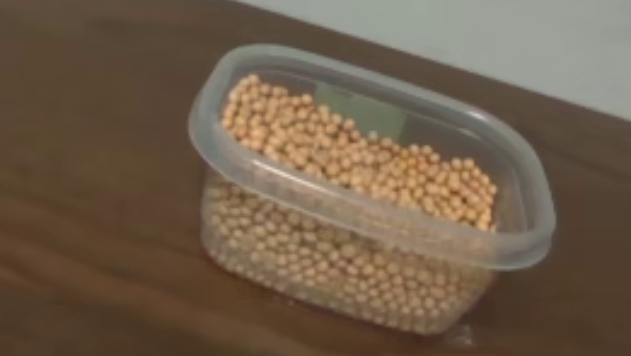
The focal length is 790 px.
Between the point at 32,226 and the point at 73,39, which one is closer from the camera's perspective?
the point at 32,226

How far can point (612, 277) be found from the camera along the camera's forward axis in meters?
0.452

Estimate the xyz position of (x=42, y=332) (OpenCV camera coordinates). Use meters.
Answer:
(-0.105, 0.059, 0.296)

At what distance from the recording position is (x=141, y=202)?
374 mm

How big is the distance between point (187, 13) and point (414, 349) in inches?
12.20

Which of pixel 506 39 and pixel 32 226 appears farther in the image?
pixel 506 39

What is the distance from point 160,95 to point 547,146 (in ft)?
0.900

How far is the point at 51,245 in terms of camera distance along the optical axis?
1.093 ft

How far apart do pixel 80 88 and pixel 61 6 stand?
103 millimetres

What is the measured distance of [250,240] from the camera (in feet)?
1.102

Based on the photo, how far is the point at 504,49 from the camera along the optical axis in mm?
622

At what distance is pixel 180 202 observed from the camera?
383mm

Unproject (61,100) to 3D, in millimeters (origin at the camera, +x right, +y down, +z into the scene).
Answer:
(-141, -43, 421)

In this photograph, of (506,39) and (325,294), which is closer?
(325,294)

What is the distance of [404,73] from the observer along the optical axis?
591 mm

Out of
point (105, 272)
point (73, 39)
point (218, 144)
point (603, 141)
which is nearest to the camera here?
point (218, 144)

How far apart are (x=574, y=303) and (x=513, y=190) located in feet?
0.299

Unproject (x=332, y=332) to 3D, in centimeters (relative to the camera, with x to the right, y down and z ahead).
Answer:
(0.6, 6.6, 34.7)

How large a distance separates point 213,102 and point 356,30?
30.6 cm

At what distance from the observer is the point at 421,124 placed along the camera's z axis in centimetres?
40.1

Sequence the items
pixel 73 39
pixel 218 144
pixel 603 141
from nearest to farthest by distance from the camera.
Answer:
pixel 218 144 → pixel 73 39 → pixel 603 141

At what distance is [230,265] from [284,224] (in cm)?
4.3

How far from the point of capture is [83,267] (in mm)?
329
